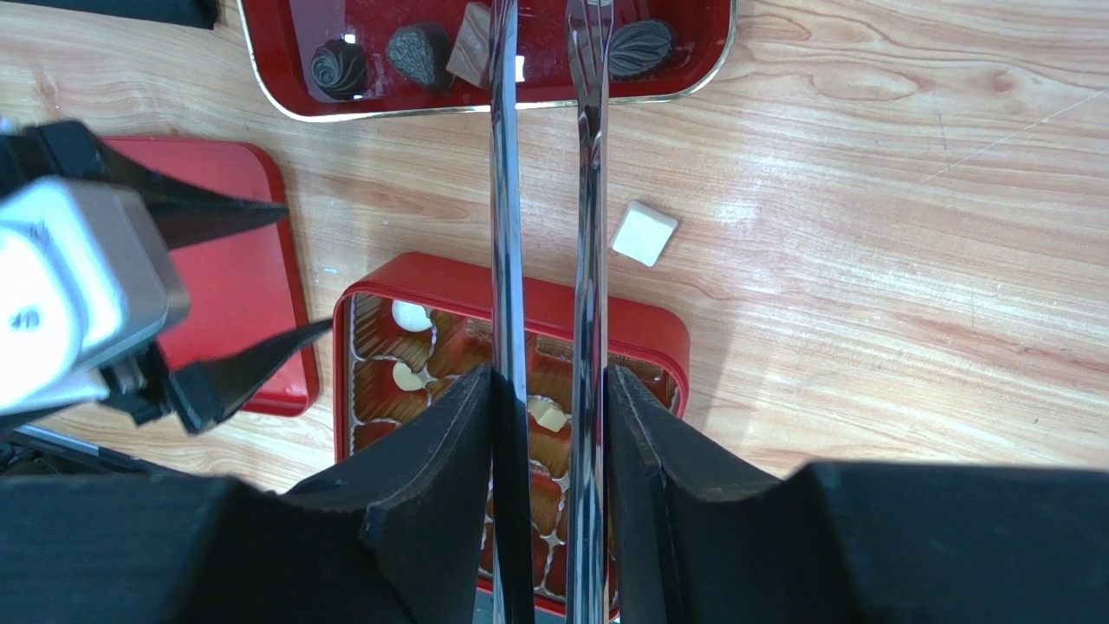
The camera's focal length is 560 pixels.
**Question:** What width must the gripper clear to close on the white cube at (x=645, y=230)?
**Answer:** 2.5 cm wide.

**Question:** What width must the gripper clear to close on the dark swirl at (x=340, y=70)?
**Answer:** 2.8 cm wide.

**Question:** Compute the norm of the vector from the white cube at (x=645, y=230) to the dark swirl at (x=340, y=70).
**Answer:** approx 17.3 cm

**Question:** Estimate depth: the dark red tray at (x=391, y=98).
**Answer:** Looks like 29.5 cm.

